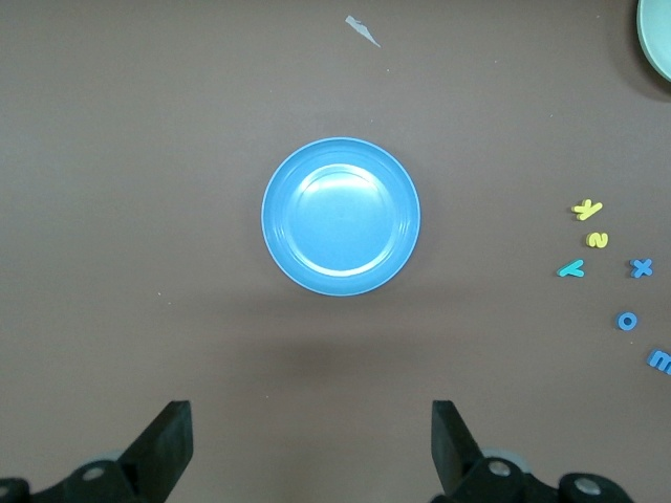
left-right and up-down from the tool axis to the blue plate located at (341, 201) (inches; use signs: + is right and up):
1, 4
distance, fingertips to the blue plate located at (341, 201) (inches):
15
